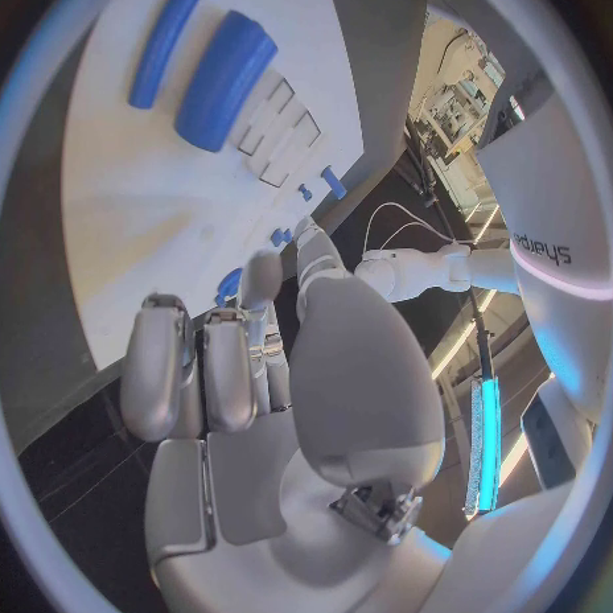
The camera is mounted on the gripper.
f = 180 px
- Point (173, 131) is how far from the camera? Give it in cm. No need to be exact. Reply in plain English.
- Along the camera's viewing axis, point (173, 131) is 7 cm out.
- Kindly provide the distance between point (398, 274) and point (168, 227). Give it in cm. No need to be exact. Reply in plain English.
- Measured in 3D, the distance from point (398, 274) to point (168, 227) is 46 cm.
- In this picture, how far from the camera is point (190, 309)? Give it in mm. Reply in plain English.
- From the viewpoint of this photo, point (190, 309) is 282 mm away.
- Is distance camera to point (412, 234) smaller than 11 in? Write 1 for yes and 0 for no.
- 0
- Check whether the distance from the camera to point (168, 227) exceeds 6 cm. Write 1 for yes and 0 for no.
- 1
